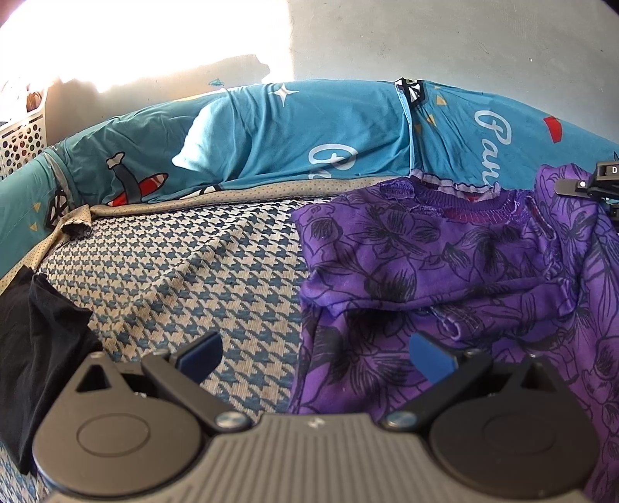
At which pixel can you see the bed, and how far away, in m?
(163, 271), 0.313 m

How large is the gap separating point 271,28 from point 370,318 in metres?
0.51

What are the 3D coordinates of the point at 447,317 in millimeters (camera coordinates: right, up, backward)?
(111, -43, -224)

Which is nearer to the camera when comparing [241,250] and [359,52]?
[241,250]

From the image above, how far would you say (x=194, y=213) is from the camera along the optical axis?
40.7 centimetres

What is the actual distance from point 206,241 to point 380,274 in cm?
22.3

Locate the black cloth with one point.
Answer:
(35, 339)

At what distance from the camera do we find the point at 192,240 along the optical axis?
1.164ft

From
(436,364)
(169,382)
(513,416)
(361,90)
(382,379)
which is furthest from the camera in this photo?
(361,90)

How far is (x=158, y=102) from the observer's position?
0.45 metres

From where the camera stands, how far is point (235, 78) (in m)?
0.44

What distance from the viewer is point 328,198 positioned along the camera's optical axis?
424mm

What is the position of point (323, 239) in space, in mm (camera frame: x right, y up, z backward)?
(7, 29, -295)

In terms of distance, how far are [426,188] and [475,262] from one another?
0.17 metres

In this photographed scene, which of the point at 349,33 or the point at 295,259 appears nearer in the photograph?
the point at 295,259

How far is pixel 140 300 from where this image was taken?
26.6cm

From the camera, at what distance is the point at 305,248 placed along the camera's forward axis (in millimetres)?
293

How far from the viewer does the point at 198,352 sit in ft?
0.35
